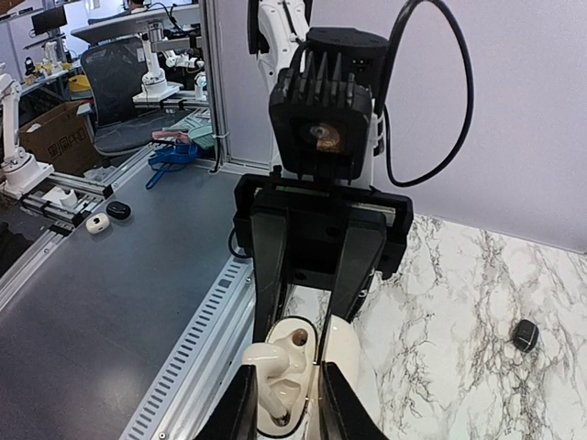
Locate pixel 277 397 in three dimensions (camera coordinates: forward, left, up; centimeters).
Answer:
(10.9, 0.3, -6.9)

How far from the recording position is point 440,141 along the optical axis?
0.582m

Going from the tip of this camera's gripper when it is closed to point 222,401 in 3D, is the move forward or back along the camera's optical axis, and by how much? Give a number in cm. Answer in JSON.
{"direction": "back", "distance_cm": 2.3}

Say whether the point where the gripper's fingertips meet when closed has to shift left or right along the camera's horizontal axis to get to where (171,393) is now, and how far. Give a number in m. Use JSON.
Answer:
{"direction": "left", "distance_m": 0.152}

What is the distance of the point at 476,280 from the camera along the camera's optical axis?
49.0cm

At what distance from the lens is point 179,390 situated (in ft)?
1.175

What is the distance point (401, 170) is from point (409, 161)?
0.028 meters

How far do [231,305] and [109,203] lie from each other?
390 mm

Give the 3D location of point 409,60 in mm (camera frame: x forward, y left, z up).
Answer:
(506, -230, 293)

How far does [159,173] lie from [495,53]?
78.3 cm

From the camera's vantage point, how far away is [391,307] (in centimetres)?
45.9

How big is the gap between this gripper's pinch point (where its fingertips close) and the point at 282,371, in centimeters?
2.1

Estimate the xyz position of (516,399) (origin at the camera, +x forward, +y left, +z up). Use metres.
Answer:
(0.317, -0.331, -0.259)

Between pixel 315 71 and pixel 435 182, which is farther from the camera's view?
pixel 435 182

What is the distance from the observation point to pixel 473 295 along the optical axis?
1.528 feet

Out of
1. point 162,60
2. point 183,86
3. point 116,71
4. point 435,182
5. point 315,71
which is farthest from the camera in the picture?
point 116,71

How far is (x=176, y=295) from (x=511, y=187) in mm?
707

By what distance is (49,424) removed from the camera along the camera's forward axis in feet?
0.947

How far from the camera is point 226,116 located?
72.3cm

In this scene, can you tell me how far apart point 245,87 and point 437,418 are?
706 mm

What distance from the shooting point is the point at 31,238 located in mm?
660

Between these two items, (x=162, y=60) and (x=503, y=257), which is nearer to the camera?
(x=503, y=257)

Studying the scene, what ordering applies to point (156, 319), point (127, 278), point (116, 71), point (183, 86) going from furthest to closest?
1. point (116, 71)
2. point (183, 86)
3. point (127, 278)
4. point (156, 319)

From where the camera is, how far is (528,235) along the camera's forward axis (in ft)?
2.037

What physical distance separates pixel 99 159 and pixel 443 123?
2.755m

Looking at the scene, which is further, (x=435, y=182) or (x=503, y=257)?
(x=435, y=182)

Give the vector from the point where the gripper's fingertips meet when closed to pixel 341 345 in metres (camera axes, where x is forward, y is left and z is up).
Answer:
(0.016, -0.020, 0.005)
